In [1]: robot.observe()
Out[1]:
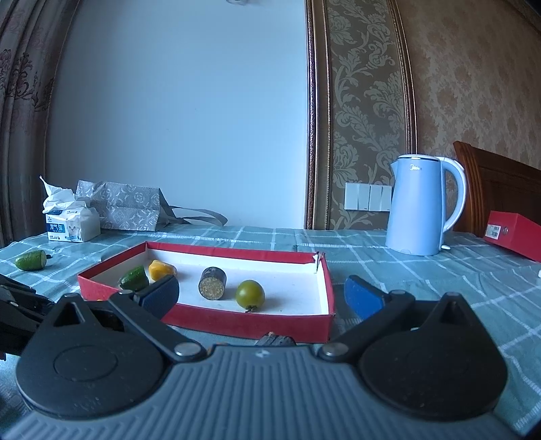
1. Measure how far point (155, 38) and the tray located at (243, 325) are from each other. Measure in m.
Straight line: 1.121 m.
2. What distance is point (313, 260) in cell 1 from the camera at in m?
Approximately 0.397 m.
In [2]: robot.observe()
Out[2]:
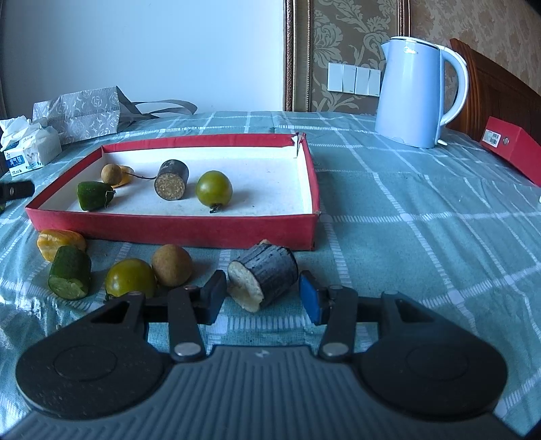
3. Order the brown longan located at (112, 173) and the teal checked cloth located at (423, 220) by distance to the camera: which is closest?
The teal checked cloth is nearer the lens.
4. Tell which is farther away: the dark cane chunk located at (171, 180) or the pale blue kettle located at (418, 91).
The pale blue kettle, by depth.
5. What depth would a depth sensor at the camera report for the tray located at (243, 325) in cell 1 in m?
That's 0.225 m.
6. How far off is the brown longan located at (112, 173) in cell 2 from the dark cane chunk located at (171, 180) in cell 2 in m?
That's roughly 0.097 m.
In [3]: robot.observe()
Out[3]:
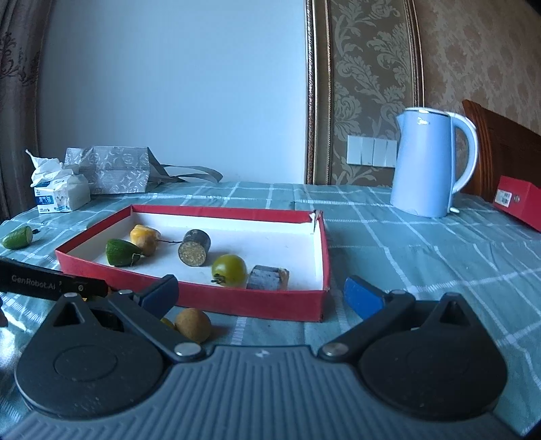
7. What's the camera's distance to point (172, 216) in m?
Maybe 0.392 m.
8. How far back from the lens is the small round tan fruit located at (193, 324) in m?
The camera is 0.169 m from the small round tan fruit located at (193, 324).
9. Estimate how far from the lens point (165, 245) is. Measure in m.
0.326 m from the camera.
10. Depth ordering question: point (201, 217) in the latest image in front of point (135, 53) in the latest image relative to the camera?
yes
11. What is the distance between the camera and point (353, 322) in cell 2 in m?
The depth is 0.069 m.
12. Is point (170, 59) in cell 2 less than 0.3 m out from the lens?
no
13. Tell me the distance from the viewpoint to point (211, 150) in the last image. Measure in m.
Approximately 0.805 m.
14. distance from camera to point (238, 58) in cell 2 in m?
Point (238, 58) in cell 2 sits about 0.642 m away.
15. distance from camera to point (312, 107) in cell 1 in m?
Around 0.752 m.
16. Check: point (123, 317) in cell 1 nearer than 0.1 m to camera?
yes
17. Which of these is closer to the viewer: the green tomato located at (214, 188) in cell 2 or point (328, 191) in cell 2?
That's the green tomato located at (214, 188) in cell 2.
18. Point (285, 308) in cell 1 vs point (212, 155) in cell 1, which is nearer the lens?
The closer one is point (285, 308) in cell 1.
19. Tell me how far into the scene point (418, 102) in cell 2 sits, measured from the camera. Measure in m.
Point (418, 102) in cell 2 sits about 0.396 m away.
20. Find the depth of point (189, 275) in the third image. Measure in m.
Somewhere near 0.266 m.
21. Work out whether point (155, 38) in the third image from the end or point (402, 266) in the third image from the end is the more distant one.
Point (155, 38) in the third image from the end is deeper.
